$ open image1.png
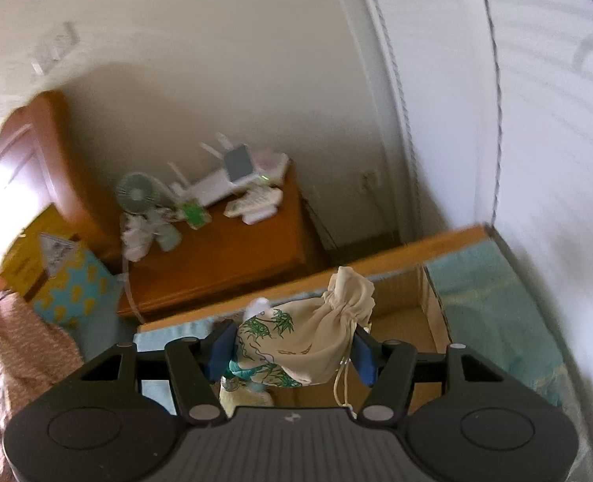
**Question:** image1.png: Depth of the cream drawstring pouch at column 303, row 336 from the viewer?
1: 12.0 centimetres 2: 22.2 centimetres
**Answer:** 1

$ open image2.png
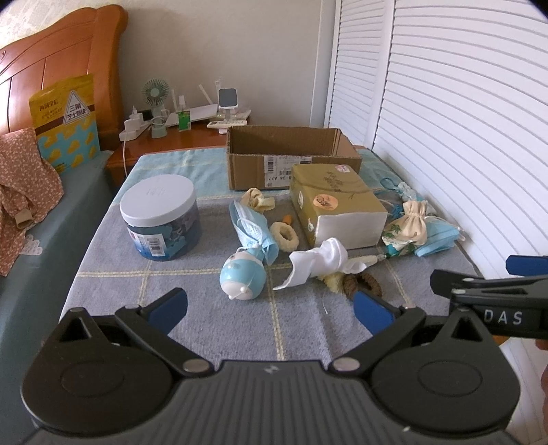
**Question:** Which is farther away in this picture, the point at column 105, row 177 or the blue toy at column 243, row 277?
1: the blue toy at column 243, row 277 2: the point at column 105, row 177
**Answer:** 2

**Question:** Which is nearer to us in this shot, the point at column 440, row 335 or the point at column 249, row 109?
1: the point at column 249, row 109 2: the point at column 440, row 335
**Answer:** 2

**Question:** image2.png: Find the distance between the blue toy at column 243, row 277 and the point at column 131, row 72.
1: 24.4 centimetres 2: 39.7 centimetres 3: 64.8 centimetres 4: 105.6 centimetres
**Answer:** 4

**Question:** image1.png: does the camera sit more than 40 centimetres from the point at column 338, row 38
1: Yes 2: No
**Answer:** 1

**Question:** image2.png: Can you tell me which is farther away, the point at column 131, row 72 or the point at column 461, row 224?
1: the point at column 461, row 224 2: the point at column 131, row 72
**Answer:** 2

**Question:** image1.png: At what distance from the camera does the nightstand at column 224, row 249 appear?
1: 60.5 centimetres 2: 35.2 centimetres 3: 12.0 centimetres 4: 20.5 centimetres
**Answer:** 1

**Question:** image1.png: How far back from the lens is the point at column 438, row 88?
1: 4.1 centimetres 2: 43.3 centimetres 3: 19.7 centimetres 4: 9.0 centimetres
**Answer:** 2

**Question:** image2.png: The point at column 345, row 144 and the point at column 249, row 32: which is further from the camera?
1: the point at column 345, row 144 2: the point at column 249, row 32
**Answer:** 2

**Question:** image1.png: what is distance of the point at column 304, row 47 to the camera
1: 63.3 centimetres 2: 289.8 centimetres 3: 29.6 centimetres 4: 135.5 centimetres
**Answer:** 1

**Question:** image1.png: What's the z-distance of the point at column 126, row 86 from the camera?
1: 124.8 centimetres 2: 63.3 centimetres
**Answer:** 2

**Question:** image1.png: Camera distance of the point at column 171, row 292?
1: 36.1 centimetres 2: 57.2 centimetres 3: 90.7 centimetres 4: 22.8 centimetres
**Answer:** 2

